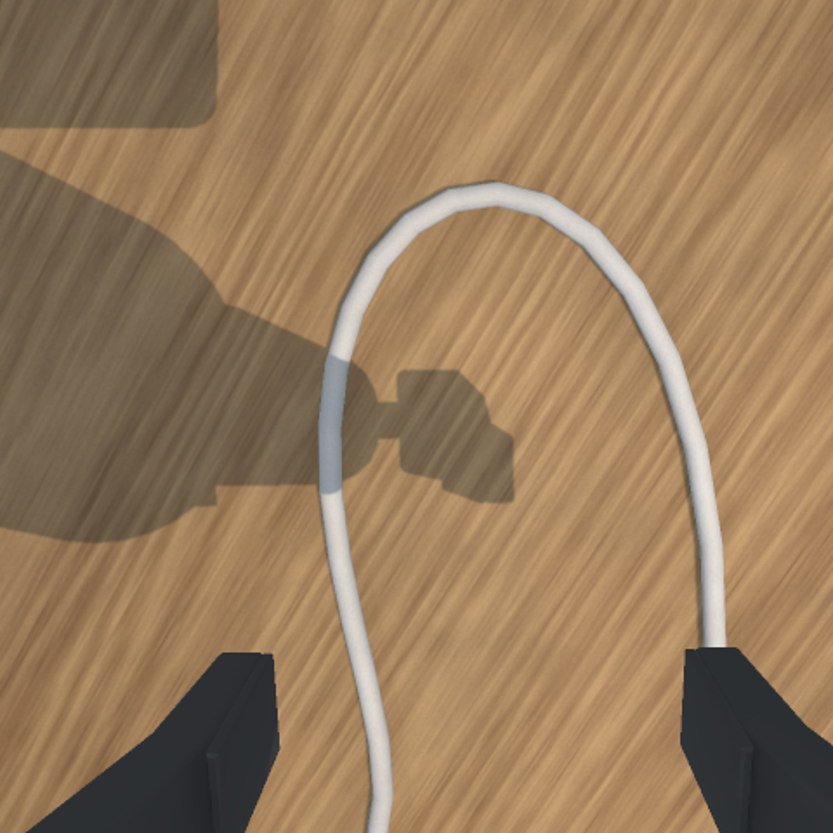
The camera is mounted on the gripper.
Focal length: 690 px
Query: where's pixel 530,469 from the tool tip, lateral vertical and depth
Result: 1.6cm right, 1.5cm up and 9.9cm forward.
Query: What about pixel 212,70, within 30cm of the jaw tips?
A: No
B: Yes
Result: B
